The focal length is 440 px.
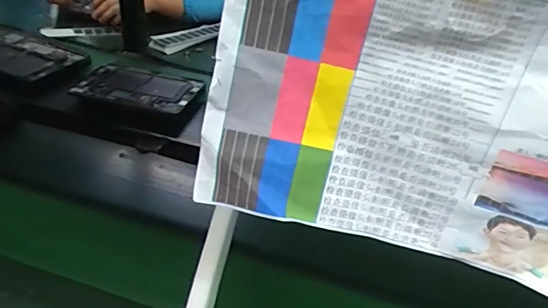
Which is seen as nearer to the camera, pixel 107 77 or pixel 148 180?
pixel 148 180

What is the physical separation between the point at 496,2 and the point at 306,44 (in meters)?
0.117

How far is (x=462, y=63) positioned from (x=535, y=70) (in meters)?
0.042

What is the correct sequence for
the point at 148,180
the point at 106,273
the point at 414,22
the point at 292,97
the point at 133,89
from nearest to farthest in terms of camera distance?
the point at 414,22 → the point at 292,97 → the point at 106,273 → the point at 148,180 → the point at 133,89

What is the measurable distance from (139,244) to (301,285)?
24.4cm

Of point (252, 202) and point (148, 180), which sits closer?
point (252, 202)

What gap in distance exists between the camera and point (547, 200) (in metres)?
0.301

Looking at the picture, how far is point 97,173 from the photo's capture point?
767 mm

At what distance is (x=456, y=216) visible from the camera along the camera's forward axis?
325 millimetres

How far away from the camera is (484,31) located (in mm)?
271

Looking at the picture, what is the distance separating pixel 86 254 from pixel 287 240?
0.293 metres

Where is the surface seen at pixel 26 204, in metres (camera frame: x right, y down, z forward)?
(-0.383, 0.079, 0.688)

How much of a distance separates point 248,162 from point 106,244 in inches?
16.35

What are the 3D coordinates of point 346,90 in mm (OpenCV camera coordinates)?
(51, -45, 311)

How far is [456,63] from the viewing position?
0.286m

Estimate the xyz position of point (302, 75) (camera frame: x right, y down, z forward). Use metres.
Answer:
(0.020, -0.056, 0.314)

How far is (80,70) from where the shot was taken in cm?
96.8

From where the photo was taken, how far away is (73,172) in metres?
0.766

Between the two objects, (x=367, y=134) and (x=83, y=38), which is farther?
(x=83, y=38)

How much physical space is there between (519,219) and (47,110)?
85.4 cm

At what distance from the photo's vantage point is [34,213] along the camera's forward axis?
678 millimetres

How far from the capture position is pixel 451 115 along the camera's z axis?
0.975ft

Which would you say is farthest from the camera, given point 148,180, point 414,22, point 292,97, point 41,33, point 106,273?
point 41,33
